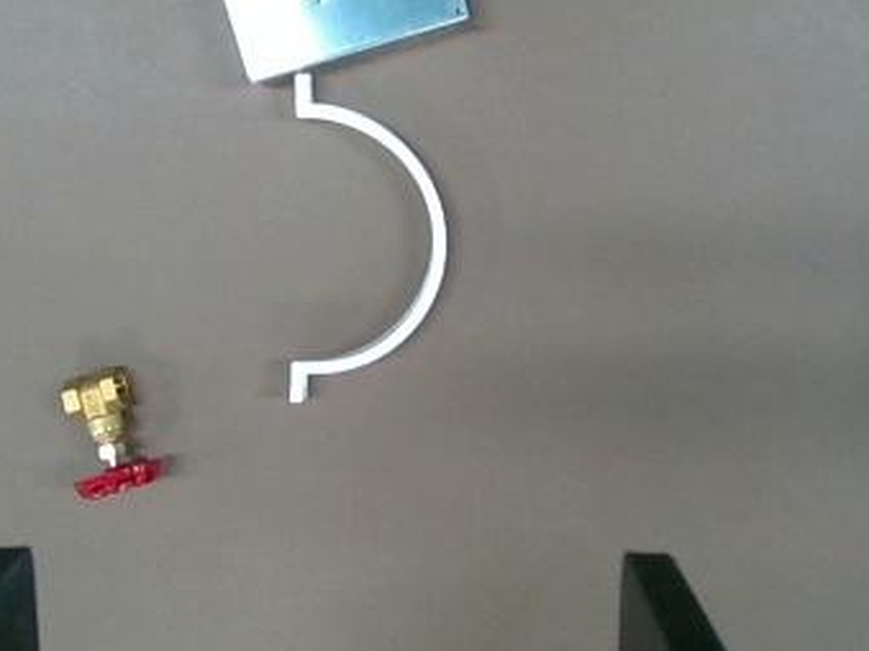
Is the closest approach of the TCP's axis to the white curved bracket at column 316, row 111 within 40 millimetres?
1. Yes
2. No
2

Teleop check — nudging the hand 1100 millimetres forward, would it still be short of the white curved bracket at column 316, row 111?
1. Yes
2. No
2

